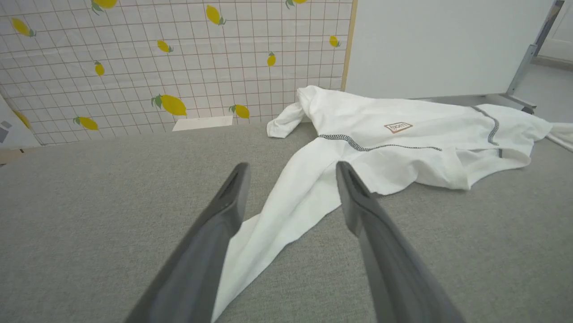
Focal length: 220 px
The estimated depth of the spot at pixel (x=294, y=198) from the camera is 22 cm.
The estimated depth of the garment at pixel (x=287, y=211) from the camera is 21 cm.
The estimated depth of the spot at pixel (x=266, y=53) from the camera is 79 cm.
The estimated depth of the lemon-patterned wall at pixel (x=134, y=67) from the camera is 75 cm.
The estimated depth of the spot at pixel (x=470, y=225) from the camera is 22 cm.
The estimated depth of the spot at pixel (x=382, y=127) from the camera is 31 cm.
The spot at pixel (x=437, y=112) appears at a camera distance of 37 cm.
